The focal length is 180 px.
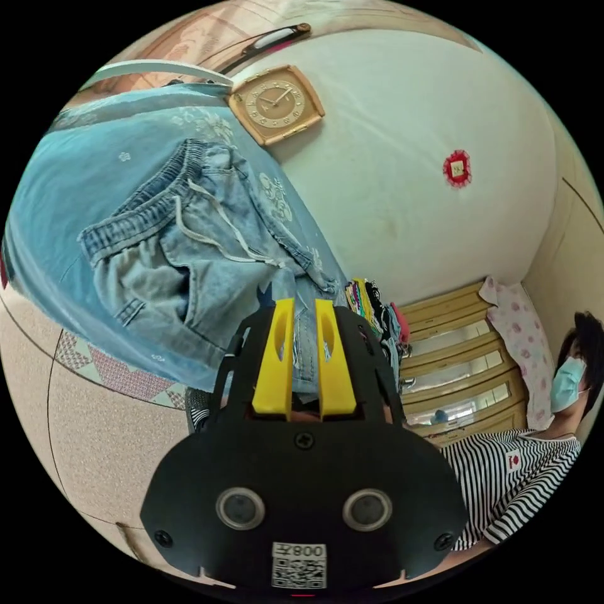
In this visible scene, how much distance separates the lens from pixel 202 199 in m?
0.301

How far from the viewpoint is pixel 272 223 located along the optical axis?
1.735 ft

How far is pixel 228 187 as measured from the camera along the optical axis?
0.383 metres

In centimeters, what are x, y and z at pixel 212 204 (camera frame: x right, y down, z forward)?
(-20.9, -22.8, 32.9)

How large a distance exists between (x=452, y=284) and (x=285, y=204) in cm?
207.8

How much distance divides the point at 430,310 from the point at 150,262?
7.697 ft

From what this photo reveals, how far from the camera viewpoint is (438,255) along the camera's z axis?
53.78 inches

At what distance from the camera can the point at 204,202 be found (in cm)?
30.7

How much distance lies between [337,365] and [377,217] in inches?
54.18

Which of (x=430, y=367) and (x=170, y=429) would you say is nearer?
(x=170, y=429)

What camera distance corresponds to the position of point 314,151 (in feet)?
2.635

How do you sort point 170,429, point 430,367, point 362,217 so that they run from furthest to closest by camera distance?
point 430,367
point 362,217
point 170,429

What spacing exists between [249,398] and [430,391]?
2093 millimetres

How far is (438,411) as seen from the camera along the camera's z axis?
127.9cm

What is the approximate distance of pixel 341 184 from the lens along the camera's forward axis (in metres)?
0.971

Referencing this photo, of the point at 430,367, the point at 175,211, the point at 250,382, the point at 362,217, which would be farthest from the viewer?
the point at 430,367

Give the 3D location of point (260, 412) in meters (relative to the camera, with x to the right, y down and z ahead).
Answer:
(-0.018, 0.042, 0.061)

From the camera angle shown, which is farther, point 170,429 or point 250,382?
point 170,429

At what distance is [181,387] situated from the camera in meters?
0.659

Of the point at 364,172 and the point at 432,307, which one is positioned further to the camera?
the point at 432,307

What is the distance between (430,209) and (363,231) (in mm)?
573

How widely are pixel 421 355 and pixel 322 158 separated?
6.721ft

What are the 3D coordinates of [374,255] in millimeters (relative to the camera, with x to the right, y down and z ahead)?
(620, -433, 1448)
